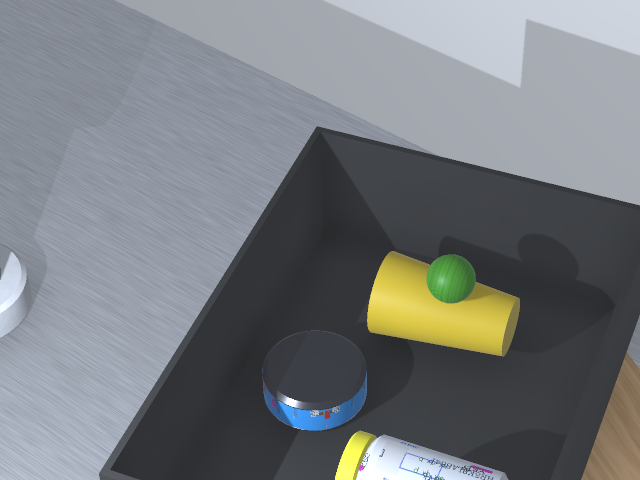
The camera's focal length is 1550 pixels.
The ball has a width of four centimetres.
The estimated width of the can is eight centimetres.
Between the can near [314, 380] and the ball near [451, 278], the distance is fourteen centimetres.
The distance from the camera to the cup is one hundred twenty-seven centimetres.
